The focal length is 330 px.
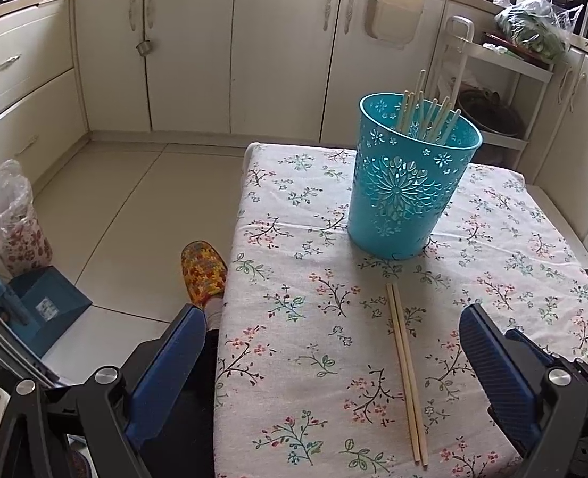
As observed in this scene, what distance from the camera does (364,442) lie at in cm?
21.9

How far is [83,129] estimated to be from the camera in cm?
126.1

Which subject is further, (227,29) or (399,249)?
(227,29)

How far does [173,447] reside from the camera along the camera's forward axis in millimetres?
235

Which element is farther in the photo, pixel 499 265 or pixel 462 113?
pixel 462 113

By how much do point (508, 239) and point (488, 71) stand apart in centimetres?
92.2

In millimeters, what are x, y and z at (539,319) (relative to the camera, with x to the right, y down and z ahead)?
(290, 104, 303)

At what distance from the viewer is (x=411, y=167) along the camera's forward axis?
0.910 ft

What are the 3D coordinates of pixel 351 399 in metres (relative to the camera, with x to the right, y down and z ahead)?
(0.045, 0.135, 0.248)

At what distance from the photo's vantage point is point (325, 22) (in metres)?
0.955

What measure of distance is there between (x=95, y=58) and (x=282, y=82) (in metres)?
0.836

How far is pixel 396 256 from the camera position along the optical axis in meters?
0.368

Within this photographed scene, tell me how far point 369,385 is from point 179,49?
1.263 m

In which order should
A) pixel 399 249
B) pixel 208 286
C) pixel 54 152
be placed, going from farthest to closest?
pixel 54 152 → pixel 208 286 → pixel 399 249

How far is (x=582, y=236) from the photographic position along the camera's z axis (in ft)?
2.203

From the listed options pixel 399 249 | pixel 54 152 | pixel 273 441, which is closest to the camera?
pixel 273 441

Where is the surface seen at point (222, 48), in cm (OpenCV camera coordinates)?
(-28.4, -69.5, 104.6)

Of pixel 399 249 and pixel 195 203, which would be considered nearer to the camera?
pixel 399 249

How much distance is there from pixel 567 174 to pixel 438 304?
2.756 feet

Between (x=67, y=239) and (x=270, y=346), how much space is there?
98.9 cm

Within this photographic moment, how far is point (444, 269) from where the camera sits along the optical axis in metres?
0.365

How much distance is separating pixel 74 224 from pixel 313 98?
1.004 m

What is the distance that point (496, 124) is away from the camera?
95.1 centimetres
